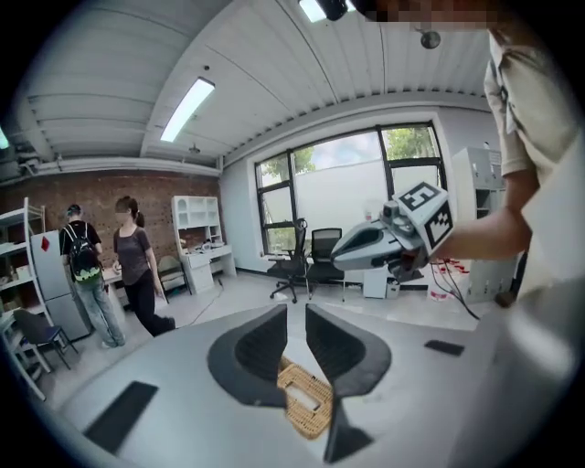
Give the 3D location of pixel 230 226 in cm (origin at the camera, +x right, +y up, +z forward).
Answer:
(-158.4, 20.6, 321.7)

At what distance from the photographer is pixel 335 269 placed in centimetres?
178.4

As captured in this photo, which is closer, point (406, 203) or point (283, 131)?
point (406, 203)

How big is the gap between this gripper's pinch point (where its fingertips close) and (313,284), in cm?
235.3

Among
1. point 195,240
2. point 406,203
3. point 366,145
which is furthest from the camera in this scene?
point 195,240

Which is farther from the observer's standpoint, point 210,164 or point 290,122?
point 210,164

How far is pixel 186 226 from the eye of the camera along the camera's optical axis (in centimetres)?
233.9

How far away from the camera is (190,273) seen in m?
2.094

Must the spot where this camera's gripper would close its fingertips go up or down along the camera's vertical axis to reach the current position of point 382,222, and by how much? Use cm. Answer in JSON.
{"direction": "up", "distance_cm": 7.4}

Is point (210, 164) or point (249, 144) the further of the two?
point (210, 164)

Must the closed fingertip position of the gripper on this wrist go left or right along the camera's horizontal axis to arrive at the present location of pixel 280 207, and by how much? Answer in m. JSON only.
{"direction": "left", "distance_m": 0.322}

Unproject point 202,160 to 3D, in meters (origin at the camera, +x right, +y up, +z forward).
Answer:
(-2.207, 1.775, 2.694)

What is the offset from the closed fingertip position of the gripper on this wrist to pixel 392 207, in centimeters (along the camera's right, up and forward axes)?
(14.6, 9.6, 8.0)

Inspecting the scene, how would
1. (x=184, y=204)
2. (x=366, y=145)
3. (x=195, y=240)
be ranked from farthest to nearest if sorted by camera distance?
1. (x=195, y=240)
2. (x=184, y=204)
3. (x=366, y=145)

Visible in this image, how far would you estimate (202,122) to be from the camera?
156.7 centimetres

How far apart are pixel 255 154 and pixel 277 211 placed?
51.63 inches

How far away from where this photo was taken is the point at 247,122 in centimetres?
184.8

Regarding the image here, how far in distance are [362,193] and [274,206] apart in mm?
1773

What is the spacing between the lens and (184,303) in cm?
182.0

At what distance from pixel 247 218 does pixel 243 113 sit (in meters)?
1.994

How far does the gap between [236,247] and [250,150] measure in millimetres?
2239

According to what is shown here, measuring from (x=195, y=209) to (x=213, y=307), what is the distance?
1.980 meters

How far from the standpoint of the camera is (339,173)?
7.266 ft

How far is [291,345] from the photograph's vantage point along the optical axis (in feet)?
3.592

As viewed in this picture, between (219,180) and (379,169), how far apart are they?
11.771 feet

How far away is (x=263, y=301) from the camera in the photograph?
194.4 cm

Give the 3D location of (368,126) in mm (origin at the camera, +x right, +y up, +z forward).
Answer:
(1219, 1787, 1767)
